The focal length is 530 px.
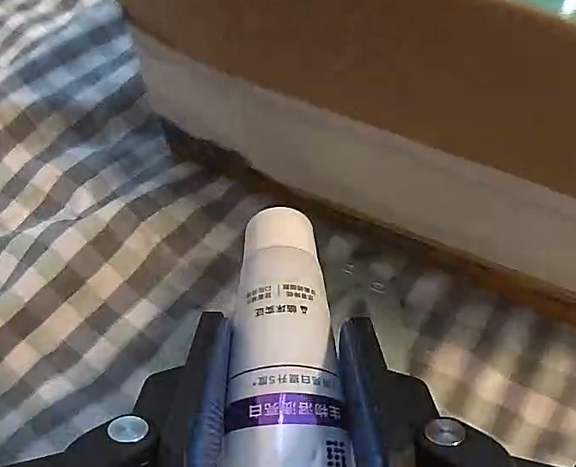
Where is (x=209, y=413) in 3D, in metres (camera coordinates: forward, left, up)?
(0.088, 0.014, -0.031)

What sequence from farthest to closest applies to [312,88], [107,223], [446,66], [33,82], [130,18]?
1. [33,82]
2. [107,223]
3. [130,18]
4. [312,88]
5. [446,66]

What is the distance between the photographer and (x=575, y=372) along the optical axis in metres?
0.163

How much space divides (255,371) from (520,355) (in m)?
0.107

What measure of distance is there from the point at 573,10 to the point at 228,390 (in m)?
0.145

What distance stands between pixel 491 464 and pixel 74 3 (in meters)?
0.288

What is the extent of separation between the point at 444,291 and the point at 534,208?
5.8 centimetres

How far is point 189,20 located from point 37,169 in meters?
0.099

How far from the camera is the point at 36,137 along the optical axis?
0.664 feet

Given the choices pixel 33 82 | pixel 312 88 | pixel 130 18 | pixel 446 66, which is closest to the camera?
pixel 446 66

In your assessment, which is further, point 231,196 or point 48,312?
point 231,196

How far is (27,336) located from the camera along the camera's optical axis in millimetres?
162

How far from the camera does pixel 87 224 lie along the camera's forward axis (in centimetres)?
18.1

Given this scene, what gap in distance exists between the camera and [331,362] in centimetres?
11.1

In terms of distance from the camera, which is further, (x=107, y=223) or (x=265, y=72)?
(x=107, y=223)

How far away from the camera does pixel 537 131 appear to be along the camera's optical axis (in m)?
0.112

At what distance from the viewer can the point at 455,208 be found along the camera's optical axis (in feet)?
0.481

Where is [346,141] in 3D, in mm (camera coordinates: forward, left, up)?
(149, -16, 26)

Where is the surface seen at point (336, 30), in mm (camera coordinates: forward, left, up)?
(120, -12, 48)

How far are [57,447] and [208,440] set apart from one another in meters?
0.082

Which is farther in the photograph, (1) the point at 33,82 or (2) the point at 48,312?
(1) the point at 33,82

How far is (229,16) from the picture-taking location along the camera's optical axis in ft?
0.440

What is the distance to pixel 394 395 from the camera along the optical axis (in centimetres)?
8.8
